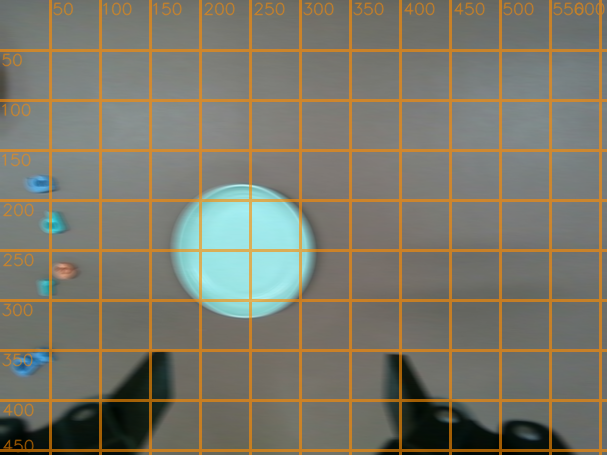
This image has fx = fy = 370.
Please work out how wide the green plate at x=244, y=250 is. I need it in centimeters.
About 20.0 cm, judging by the image.
